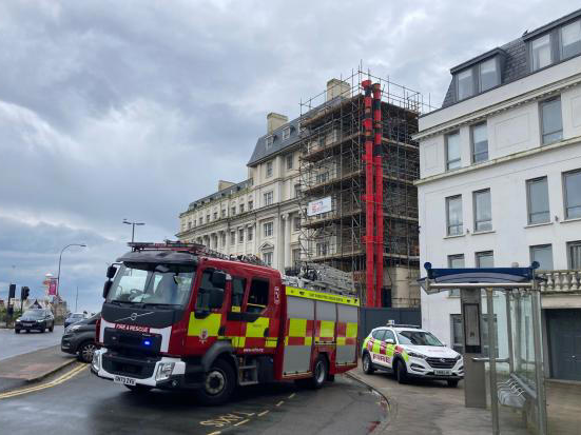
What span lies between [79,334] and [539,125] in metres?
19.9

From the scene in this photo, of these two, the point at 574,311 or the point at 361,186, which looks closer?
the point at 574,311

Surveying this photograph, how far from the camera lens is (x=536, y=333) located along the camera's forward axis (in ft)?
25.7

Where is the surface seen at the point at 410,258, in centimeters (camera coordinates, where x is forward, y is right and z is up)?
(4076, 842, -288)

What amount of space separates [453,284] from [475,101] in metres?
20.8

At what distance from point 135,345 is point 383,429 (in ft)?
15.3

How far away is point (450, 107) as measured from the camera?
1144 inches

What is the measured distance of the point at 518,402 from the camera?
9227 millimetres

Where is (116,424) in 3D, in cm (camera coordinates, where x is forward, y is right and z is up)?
(899, -272, -324)

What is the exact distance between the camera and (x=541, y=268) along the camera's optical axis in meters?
24.3

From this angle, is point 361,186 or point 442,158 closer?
point 442,158

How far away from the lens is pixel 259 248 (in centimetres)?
5717

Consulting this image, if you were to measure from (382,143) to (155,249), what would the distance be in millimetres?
31013

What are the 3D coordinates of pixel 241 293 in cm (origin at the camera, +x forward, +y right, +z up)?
(1215, -102, -160)

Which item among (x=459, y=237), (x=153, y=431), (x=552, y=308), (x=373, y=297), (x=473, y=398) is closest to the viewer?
(x=153, y=431)

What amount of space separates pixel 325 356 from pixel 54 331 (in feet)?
107

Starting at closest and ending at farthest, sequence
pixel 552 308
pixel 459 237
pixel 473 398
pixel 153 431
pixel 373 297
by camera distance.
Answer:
pixel 153 431, pixel 473 398, pixel 552 308, pixel 459 237, pixel 373 297

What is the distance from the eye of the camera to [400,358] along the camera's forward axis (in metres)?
17.8

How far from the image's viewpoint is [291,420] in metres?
10.4

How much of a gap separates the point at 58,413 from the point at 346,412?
18.4 feet

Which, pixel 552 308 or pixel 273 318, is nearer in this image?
pixel 273 318

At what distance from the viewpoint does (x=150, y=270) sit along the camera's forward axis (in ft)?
36.9

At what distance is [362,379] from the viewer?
18.3 m
